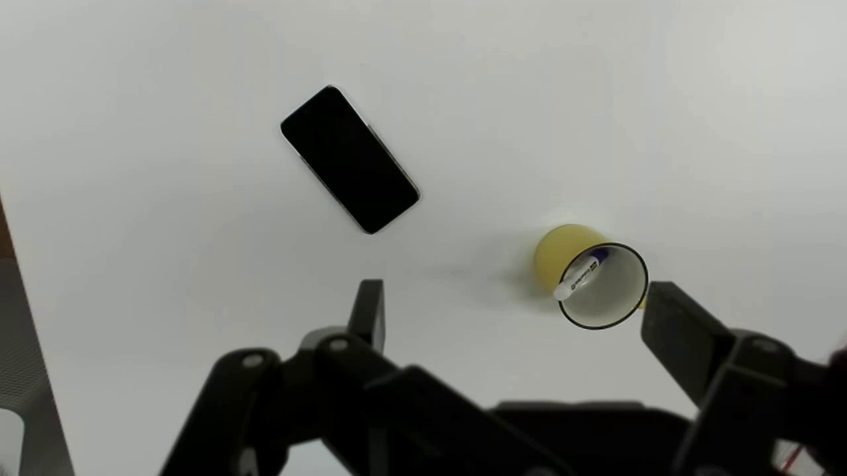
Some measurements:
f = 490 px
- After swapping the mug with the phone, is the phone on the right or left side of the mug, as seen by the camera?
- right
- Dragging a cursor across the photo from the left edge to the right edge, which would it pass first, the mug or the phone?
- the phone
